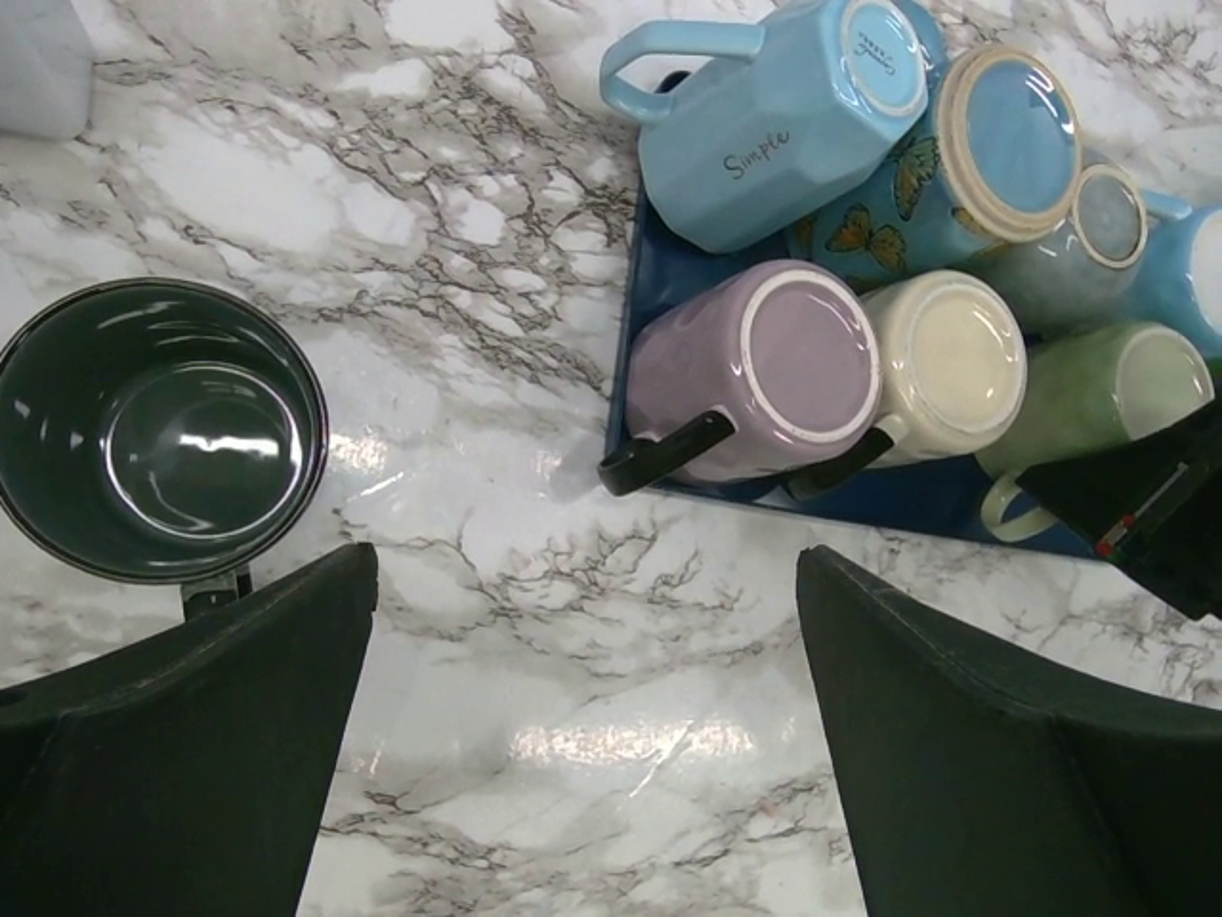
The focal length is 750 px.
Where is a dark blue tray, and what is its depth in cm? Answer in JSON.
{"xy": [930, 497], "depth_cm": 42.6}
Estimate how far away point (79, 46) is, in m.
0.280
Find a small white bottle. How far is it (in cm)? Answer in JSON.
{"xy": [44, 42], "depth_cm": 25.4}
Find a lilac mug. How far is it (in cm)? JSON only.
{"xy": [757, 377], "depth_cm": 28.5}
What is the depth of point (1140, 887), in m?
0.057
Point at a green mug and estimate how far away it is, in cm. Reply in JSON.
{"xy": [1110, 386], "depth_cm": 34.5}
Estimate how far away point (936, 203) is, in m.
0.311
